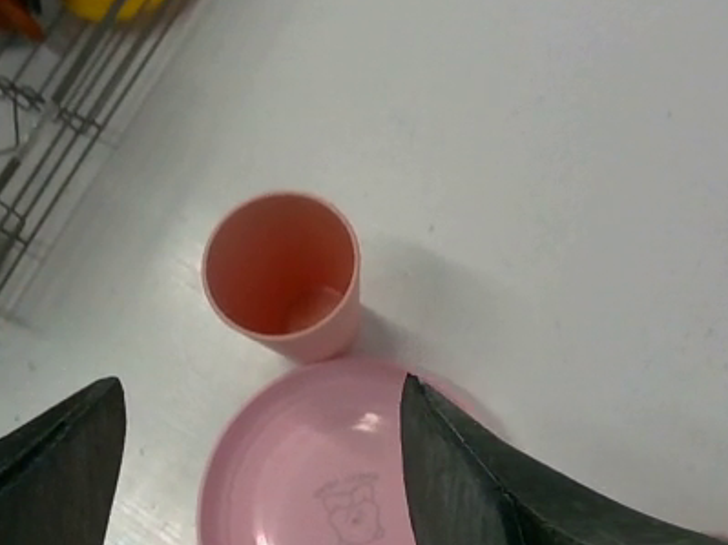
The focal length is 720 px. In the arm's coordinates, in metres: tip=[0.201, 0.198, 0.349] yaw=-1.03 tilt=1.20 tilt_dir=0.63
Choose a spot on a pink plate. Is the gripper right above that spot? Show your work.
Pink plate: pixel (325, 522)
Spot straight below the gripper: (393, 496)
Offset right in the image ≈ -0.045 m
Offset up in the image ≈ -0.016 m
Image right, in the arm's axes = (cos(yaw), sin(yaw)) = (cos(-1.03), sin(-1.03)) = (0.515, -0.857)
Image up, in the arm's axes = (-sin(yaw), cos(yaw)) = (0.857, 0.515)
Move = offset right × image right + offset up × image up = -0.045 × (0.515, -0.857) + (-0.016) × (0.857, 0.515) = (-0.037, 0.030) m
Target = tip + move = (0.201, 0.198) + (-0.037, 0.030) = (0.164, 0.228) m
Length of the move = √((-0.037)² + 0.030²) = 0.048 m
Lined up (within 0.02 m)? 0.048 ≥ 0.02, so no
